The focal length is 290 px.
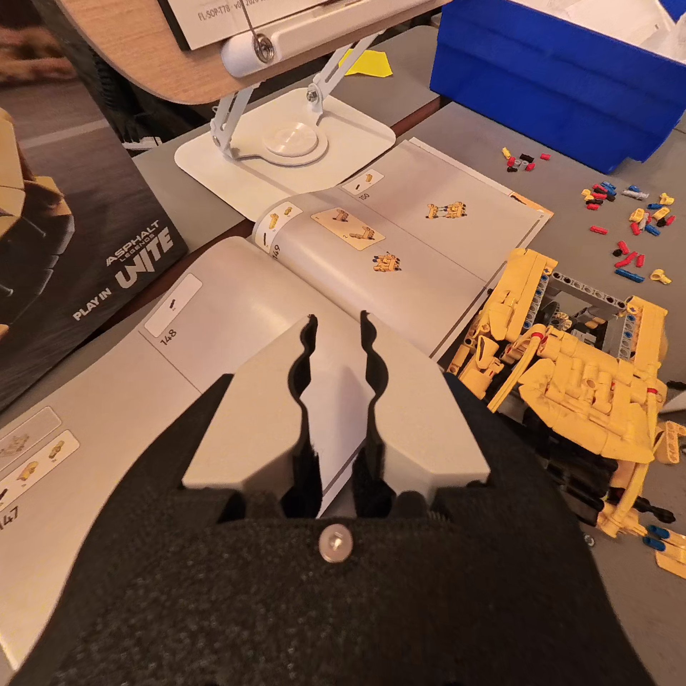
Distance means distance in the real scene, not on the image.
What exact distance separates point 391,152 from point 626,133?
0.249 m

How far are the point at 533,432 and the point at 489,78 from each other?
42.9 cm

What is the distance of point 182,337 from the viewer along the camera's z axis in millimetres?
213

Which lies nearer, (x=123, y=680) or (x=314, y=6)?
(x=123, y=680)

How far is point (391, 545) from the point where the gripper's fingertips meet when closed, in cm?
11.5

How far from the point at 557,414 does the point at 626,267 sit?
0.246 metres

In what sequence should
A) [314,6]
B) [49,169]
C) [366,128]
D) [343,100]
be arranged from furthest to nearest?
[343,100] → [366,128] → [314,6] → [49,169]

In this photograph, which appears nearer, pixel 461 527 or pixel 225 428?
pixel 461 527

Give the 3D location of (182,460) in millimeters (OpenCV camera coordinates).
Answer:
(-37, 27, 67)

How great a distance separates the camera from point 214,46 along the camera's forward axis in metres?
0.159

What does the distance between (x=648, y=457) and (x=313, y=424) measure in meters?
0.177

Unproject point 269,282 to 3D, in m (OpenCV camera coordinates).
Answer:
(-0.056, -0.047, 0.222)

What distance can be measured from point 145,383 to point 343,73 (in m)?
0.367

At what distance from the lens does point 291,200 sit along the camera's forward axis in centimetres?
26.0

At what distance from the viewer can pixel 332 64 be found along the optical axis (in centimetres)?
31.4

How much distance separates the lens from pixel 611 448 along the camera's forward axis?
0.471 feet

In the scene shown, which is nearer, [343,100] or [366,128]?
[366,128]

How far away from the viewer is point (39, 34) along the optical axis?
13.4 centimetres

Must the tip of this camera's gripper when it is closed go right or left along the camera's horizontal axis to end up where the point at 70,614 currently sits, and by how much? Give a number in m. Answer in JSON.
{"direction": "left", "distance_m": 0.043}

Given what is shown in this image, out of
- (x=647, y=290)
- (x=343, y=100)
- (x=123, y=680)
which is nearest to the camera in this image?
(x=123, y=680)

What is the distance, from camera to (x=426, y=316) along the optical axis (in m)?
0.213

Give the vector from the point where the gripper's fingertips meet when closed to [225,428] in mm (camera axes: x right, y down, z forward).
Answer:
(-31, 37, -77)

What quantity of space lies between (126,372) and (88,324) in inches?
1.91

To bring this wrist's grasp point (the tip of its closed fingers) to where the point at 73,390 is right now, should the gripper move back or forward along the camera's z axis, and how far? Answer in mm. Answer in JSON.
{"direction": "forward", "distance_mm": 51}

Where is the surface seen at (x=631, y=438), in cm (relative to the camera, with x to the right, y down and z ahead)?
(14.7, 4.8, 14.6)

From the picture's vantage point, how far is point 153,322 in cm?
21.9

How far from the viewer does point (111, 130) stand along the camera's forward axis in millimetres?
173
